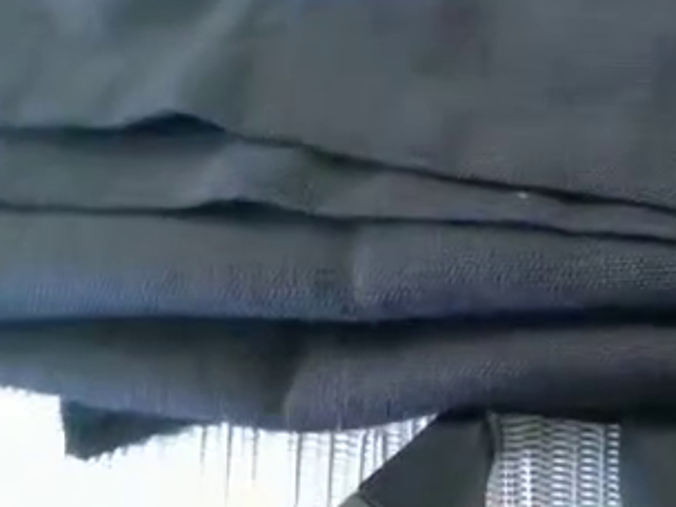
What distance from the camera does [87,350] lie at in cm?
11.3

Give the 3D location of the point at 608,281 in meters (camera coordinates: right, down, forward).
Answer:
(0.037, 0.004, 0.095)

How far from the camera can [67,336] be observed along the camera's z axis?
11.5 cm

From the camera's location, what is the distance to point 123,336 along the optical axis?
0.11m

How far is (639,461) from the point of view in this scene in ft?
0.27

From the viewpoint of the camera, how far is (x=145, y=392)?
0.11 metres

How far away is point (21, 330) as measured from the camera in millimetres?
117

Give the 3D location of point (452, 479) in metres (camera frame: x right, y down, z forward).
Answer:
(0.012, 0.024, 0.074)

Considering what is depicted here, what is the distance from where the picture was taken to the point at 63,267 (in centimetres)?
11.2

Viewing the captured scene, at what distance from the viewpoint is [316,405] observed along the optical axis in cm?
10.4

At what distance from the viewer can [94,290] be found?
11.1cm

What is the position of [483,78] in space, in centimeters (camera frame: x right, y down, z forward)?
(2.2, -2.6, 10.9)
